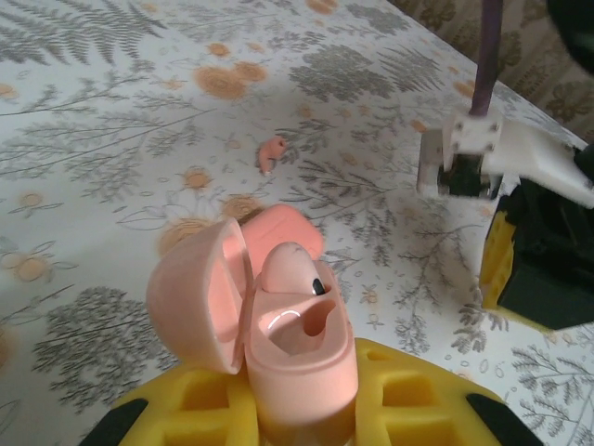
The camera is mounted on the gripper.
Estimate where the tiny earbud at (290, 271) is relative to the camera in 3D, returning x, y, z in millimeters with axes x right, y down, z forward.
Answer:
(-2, 11, 82)
